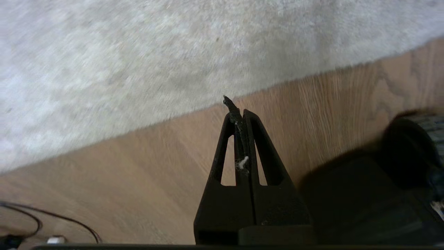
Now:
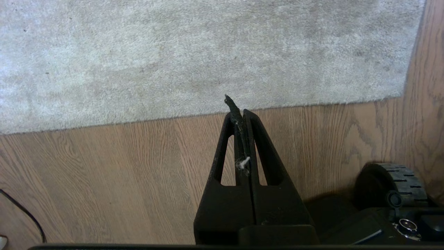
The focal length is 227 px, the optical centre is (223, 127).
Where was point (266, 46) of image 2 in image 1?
[254, 14]
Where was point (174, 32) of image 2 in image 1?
[128, 28]
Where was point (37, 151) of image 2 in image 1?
[47, 176]
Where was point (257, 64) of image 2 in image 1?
[248, 40]
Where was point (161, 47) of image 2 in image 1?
[121, 50]
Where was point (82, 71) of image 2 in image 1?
[44, 98]
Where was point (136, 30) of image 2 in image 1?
[81, 37]
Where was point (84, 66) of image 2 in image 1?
[45, 93]
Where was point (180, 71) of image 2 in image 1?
[155, 72]
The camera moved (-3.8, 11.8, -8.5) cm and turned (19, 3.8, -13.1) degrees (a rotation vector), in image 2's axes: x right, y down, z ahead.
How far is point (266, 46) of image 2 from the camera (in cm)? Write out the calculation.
Match in image 1: (254, 14)
Lens distortion: small
Without the rotation = (254, 14) rotated by (-19, -3.8, 13.1) degrees = (251, 104)
Disparity in y = 104 - 46 = 58 px
Pixels from centre = 104 - 127 = -23 px
Depth = (focal length * move down - pixels from centre * move ahead) / disparity = (227 * 11.8 - (-23) * (-8.5)) / 58 = (2678.6 - 195.5) / 58 = 2483.1 / 58 = 42.8 cm
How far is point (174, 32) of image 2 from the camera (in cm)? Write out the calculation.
Match in image 1: (128, 28)
Lens distortion: small
Without the rotation = (128, 28) rotated by (-19, -3.8, 13.1) degrees = (135, 88)
Disparity in y = 88 - 32 = 56 px
Pixels from centre = 88 - 127 = -39 px
Depth = (focal length * move down - pixels from centre * move ahead) / disparity = (227 * 11.8 - (-39) * (-8.5)) / 56 = (2678.6 - 331.5) / 56 = 2347.1 / 56 = 41.9 cm
